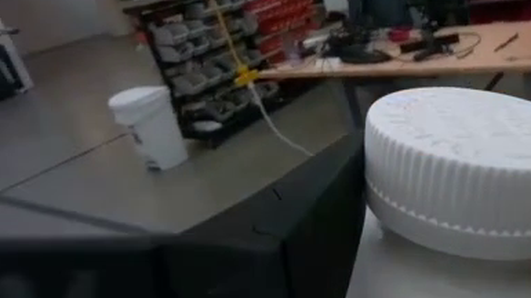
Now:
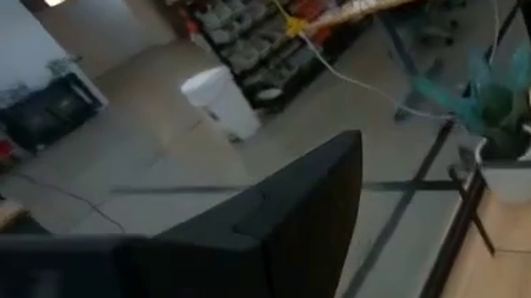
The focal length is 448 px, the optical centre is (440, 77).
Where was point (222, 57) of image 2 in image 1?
[166, 76]
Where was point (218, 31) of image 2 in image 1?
[169, 48]
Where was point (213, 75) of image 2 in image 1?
[148, 94]
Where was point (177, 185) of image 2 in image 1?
[69, 207]
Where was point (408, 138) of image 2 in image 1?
hidden
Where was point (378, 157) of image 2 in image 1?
hidden
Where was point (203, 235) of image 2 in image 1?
on the gripper
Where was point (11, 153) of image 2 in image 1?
out of view
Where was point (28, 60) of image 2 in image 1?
out of view
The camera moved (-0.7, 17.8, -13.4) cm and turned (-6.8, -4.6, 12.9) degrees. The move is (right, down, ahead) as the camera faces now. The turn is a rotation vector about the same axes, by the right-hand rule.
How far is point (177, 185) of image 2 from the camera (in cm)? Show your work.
Match in image 1: (69, 207)
Lens distortion: too large to triangulate
Estimated depth ≈ 326.0 cm
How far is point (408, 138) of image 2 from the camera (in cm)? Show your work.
Match in image 1: hidden, so can't triangulate
Estimated depth ≈ 261.1 cm
